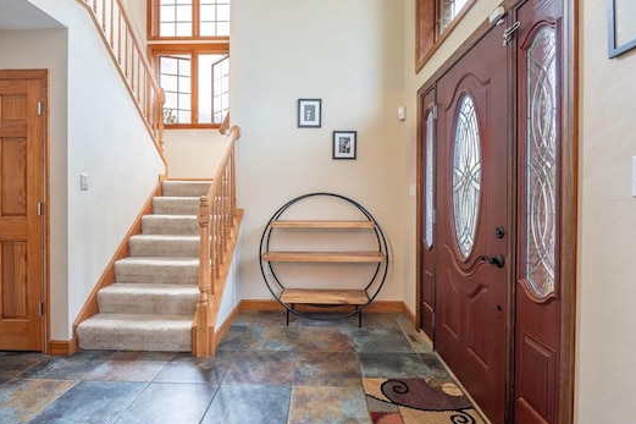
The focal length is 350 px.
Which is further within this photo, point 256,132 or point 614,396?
point 256,132

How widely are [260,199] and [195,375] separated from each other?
5.76 feet

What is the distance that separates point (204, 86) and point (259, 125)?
7.94 ft

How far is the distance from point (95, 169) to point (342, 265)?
239 cm

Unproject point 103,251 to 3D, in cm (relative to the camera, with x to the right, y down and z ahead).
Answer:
(-184, 33, 291)

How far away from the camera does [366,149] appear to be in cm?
354

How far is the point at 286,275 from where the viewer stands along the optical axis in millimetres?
3538

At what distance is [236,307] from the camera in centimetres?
337

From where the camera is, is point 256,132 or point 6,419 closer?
point 6,419

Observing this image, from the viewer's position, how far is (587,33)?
44.9 inches

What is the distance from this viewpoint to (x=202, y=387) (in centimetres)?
212

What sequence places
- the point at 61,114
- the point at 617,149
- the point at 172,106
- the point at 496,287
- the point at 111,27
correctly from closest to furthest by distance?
the point at 617,149 < the point at 496,287 < the point at 61,114 < the point at 111,27 < the point at 172,106

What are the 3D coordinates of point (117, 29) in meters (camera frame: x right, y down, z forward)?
(-2.13, -1.93, 3.55)

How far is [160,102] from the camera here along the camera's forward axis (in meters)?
4.25

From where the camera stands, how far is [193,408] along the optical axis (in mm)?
1909

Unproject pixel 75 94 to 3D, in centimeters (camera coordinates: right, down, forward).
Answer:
(-185, -89, 254)

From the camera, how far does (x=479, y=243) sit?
1.92 meters

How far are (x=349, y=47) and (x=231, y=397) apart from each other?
10.6 ft

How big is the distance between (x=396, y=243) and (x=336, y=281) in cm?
72

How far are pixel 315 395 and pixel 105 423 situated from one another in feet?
3.64

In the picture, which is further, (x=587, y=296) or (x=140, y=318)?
(x=140, y=318)

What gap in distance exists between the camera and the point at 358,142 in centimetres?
353

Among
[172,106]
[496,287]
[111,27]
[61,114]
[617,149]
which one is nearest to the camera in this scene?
[617,149]
